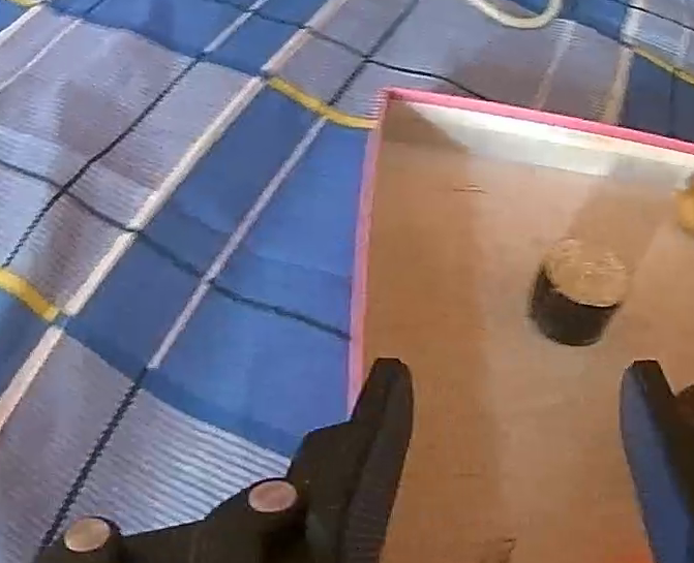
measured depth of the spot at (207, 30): 12.6 inches
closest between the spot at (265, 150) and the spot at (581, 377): the spot at (581, 377)
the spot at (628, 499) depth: 7.8 inches
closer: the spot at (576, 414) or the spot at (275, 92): the spot at (576, 414)
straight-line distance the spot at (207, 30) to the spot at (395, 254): 6.9 inches
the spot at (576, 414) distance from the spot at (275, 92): 7.9 inches
